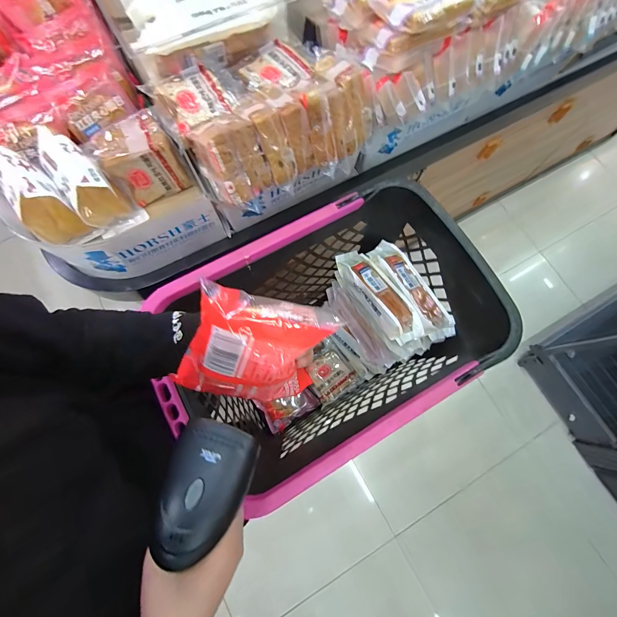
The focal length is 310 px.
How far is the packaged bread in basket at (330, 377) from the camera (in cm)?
83.2
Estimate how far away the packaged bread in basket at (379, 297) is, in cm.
69.3
